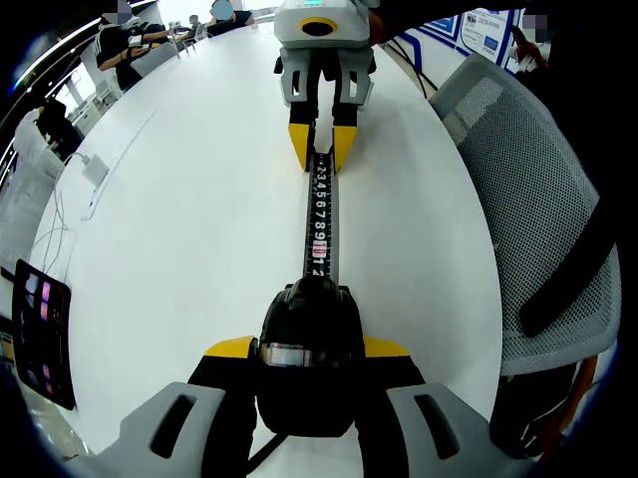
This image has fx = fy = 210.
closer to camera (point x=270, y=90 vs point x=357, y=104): point x=357, y=104
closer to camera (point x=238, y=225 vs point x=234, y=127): point x=238, y=225
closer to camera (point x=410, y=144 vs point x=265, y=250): point x=265, y=250
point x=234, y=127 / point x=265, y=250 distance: 7.7 inches
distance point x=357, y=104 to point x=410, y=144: 4.3 inches
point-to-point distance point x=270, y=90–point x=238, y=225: 10.9 inches
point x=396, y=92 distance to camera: 11.5 inches
